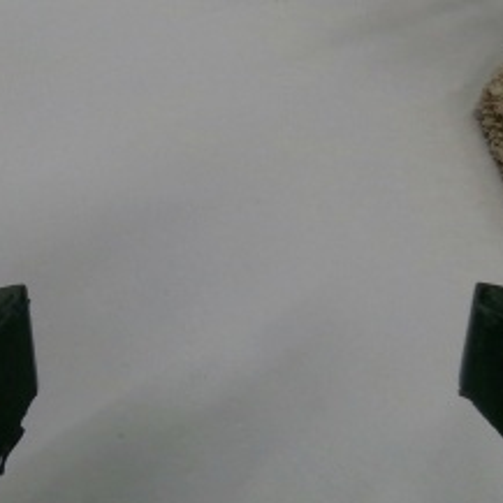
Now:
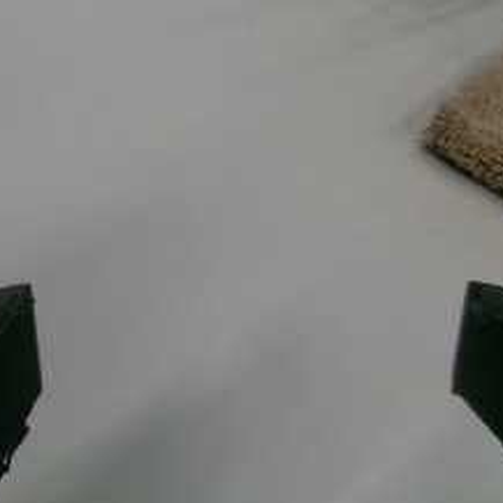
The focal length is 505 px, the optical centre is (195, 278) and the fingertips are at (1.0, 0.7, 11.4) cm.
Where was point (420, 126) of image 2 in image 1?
[475, 94]
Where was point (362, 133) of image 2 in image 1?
[413, 103]
